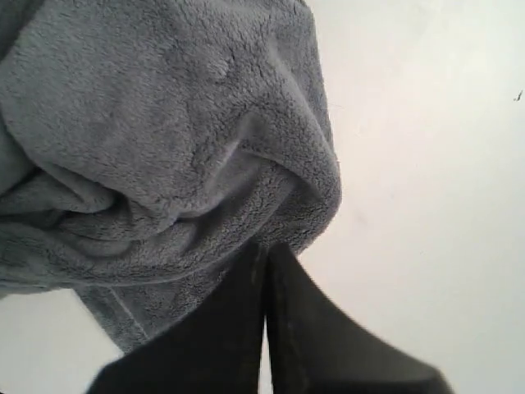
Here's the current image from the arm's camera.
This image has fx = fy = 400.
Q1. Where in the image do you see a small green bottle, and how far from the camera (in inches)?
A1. I don't see the small green bottle anywhere in the frame.

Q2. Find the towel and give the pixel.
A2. column 165, row 132

